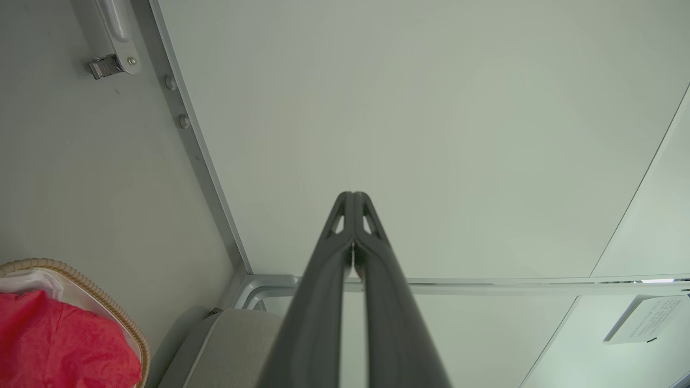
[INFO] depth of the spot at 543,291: 80 cm
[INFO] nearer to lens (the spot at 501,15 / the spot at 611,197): the spot at 501,15
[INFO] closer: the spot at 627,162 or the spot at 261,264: the spot at 627,162
